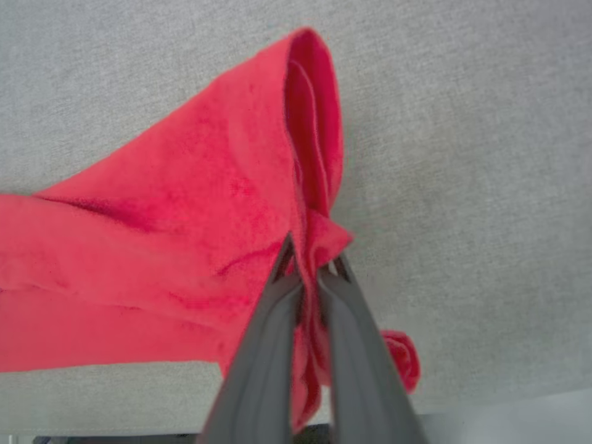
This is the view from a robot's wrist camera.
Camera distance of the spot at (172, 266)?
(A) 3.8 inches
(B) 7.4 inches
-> B
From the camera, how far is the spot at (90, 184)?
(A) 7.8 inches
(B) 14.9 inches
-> A
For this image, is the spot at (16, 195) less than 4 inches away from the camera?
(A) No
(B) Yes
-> A
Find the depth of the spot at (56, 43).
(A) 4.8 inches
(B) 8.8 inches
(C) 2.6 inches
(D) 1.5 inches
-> B
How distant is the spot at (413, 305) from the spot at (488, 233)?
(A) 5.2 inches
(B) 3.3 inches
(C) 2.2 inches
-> C
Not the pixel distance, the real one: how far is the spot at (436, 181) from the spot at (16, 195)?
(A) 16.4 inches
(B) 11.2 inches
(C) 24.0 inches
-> B
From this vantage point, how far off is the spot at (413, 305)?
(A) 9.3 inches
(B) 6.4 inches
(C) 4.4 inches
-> B
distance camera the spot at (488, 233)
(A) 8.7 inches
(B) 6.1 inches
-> B
